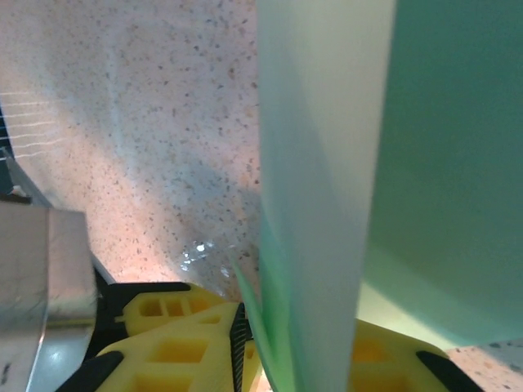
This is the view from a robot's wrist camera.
Query: In gripper-forward terms, how far away is the thin pale mint-green paper seen at (x=324, y=49) from the tips? (in inches)
Result: Looks like 1.4 inches.
Query: In the end effector frame, what up/down move lines me up with the thin pale mint-green paper seen at (x=324, y=49)? (in inches)
Result: Go 2.8 inches up.
Query: For alignment with the thin pale mint-green paper seen at (x=324, y=49), would you move the gripper left or right?
Result: I'm going with right.
